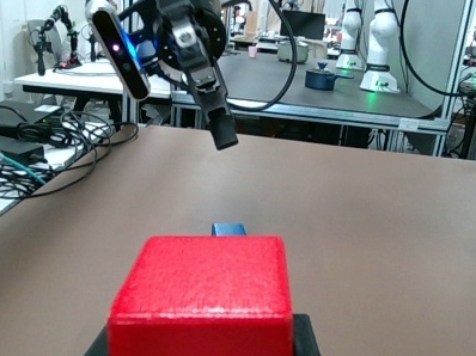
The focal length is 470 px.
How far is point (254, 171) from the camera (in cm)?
112.7
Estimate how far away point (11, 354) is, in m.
0.49
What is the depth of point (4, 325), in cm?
53.4
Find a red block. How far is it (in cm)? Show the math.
Location: (201, 318)
Opposite edges: (109, 340), (292, 340)
Size in pixels = 292 - 109 = 183 px
Physical size ≈ 4.8 cm
Distance from the camera = focal length · physical size / size in pixels = 470 · 4.8 / 183 = 12.3 cm
